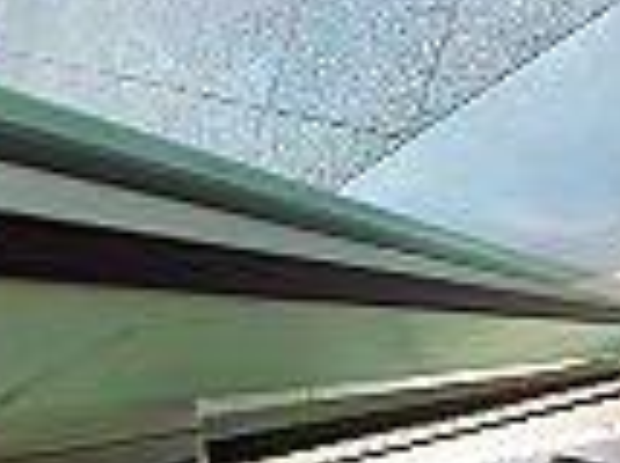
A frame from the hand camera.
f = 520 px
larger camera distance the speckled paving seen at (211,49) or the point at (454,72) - The speckled paving seen at (211,49).
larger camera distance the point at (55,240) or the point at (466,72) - The point at (466,72).
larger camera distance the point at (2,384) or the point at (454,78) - The point at (454,78).
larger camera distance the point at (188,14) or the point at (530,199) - The point at (188,14).
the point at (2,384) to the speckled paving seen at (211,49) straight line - 1.444 m.
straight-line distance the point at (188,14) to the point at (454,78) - 0.847 m.
